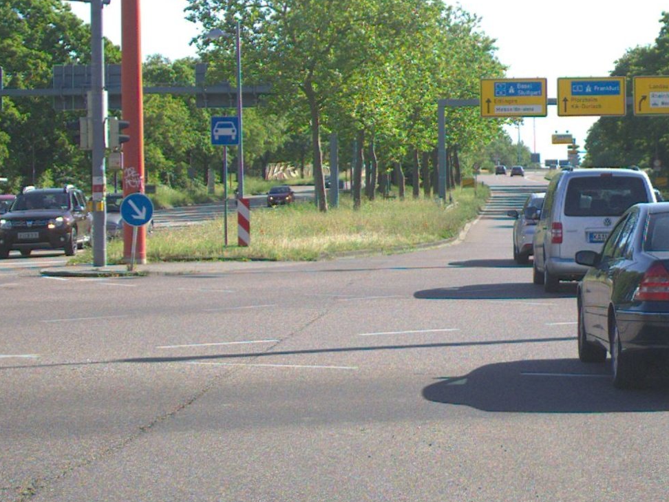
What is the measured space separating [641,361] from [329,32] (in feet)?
206

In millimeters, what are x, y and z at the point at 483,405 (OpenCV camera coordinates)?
(1055, 1089, 16675)

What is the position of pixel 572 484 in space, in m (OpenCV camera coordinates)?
(1.26, 1.22, 12.40)

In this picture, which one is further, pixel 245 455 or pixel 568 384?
pixel 568 384

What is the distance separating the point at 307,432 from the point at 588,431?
1777 millimetres

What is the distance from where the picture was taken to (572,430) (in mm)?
15022

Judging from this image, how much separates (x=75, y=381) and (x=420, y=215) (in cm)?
4190

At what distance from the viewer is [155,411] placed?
16334 millimetres

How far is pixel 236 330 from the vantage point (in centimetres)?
2507

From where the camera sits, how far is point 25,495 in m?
12.0

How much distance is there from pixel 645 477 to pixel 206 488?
2346mm

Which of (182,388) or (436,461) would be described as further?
(182,388)

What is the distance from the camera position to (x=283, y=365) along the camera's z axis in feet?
66.2

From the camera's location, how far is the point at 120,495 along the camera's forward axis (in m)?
12.0

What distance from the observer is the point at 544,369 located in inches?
779

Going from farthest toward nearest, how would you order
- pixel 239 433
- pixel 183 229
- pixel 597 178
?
pixel 183 229, pixel 597 178, pixel 239 433

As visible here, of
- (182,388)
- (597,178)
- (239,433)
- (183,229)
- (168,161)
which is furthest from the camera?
(183,229)

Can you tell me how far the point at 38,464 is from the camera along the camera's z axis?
13321 mm

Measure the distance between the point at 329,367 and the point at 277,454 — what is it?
6.22m

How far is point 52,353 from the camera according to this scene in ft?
71.1

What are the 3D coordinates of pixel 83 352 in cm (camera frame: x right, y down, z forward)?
(-229, 92, 2173)

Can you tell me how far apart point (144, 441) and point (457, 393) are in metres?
3.68

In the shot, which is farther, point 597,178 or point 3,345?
point 597,178
